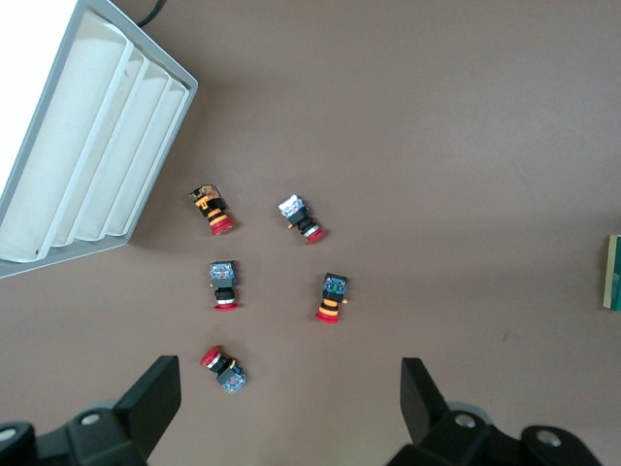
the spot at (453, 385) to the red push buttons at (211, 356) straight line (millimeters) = 415
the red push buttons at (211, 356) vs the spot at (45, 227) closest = spot at (45, 227)
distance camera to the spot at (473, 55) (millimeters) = 577
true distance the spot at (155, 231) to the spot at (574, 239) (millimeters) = 687
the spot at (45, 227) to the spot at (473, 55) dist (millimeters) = 625
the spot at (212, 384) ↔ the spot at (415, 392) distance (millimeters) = 596
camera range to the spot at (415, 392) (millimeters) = 127
